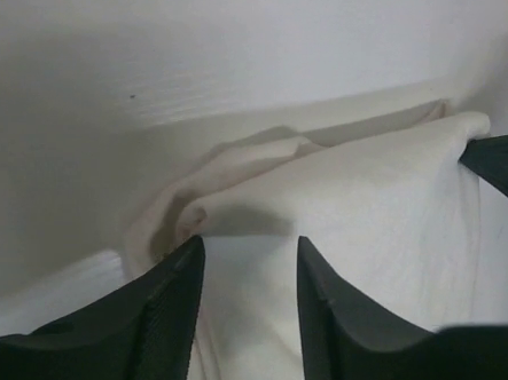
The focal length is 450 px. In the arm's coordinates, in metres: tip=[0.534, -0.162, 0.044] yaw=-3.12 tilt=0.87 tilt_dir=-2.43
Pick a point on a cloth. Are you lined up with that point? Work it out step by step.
Cloth: at (385, 203)
Going straight down, the gripper lands at: (231, 235)
Gap right in the picture ~ 0.073 m
Gap up in the picture ~ -0.005 m, ignoring height (the point only appears above the landing spot because of the viewpoint)
Picture right, in the arm's axes = (cos(yaw), sin(yaw)) = (cos(-3.12), sin(-3.12)) = (-1.000, -0.022)
Picture up, in the arm's axes = (-sin(yaw), cos(yaw)) = (0.022, -1.000)
Move = gap right * picture right + gap up * picture up = 0.073 * (-1.000, -0.022) + (-0.005) * (0.022, -1.000) = (-0.073, 0.003) m
Target = tip + move = (0.534, -0.162) + (-0.073, 0.003) = (0.461, -0.159) m
Length of the move = sqrt((-0.073)**2 + 0.003**2) = 0.073 m
Lined up (within 0.02 m)? 0.073 >= 0.02, so no
